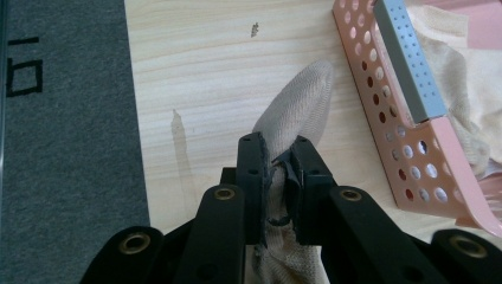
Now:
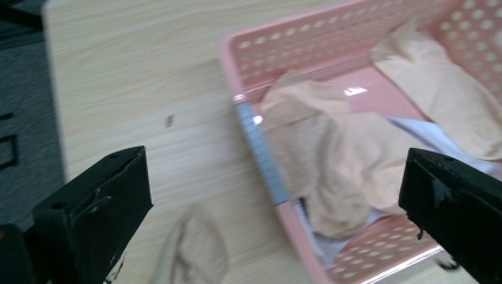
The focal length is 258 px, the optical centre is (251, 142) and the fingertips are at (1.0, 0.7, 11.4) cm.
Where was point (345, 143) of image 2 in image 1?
[467, 82]
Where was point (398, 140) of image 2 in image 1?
out of view
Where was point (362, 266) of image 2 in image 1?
out of view
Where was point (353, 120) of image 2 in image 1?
[477, 57]
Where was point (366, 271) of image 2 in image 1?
out of view
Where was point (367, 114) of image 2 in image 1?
[495, 52]
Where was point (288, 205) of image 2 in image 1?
[446, 119]
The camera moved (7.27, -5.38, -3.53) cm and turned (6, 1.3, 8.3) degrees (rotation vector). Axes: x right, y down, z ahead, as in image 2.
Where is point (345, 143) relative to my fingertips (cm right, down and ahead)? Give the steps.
In image 1: (467, 82)
Lens distortion: small
Corrected for the turn = (467, 82) rotated by (-6, -1.3, -8.3) degrees = (444, 82)
Shift in x = 444 - 345 = 99 px
Pixels from centre = 444 - 251 = 193 px
Depth = (focal length * move right - pixels from centre * move ahead) / shift = (258 * 7.27 - 193 * (-3.53)) / 99 = (1875.66 - (-681.29)) / 99 = 2556.95 / 99 = 25.8 cm
Right of the camera = (x - centre x) * depth / focal length = (345 - 251) * 25.8 / 258 = 9.4 cm
Down from the camera = (y - centre y) * depth / focal length = (143 - 142) * 25.8 / 258 = 0.1 cm
Offset = (right, down, depth) - fingertips = (9.4, 0.1, 25.8) - (1.0, 0.7, 11.4) = (8.4, -0.6, 14.4) cm
Between the fingers? no
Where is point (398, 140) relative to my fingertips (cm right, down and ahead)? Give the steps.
In image 1: out of view, so can't triangulate
Estimated depth: about 25.1 cm
Right of the camera: about 14.5 cm
Down from the camera: about -0.2 cm
Offset = (right, down, depth) - fingertips = (14.5, -0.2, 25.1) - (1.0, 0.7, 11.4) = (13.5, -0.9, 13.7) cm
Between the fingers? no
